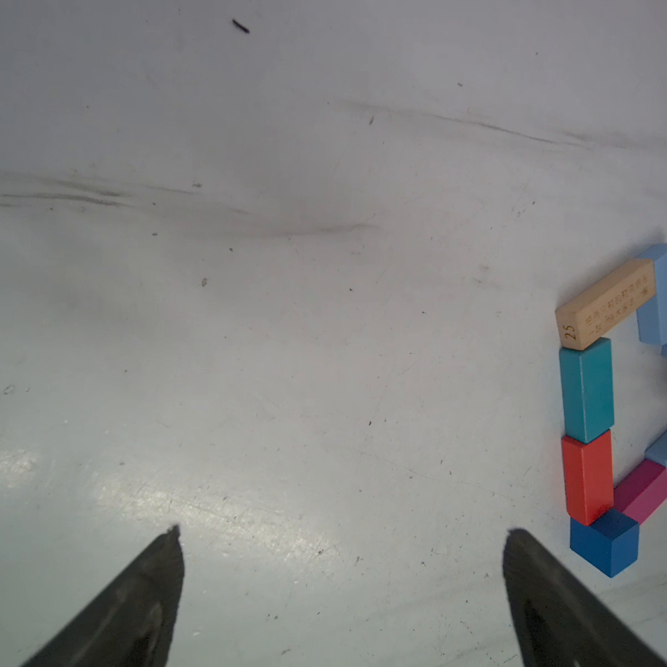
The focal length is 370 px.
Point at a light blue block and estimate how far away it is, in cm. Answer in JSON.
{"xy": [661, 313], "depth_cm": 25.8}
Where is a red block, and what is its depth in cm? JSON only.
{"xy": [587, 459], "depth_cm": 25.1}
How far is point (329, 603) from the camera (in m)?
0.205
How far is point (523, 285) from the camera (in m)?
0.221
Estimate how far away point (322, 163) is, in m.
0.162
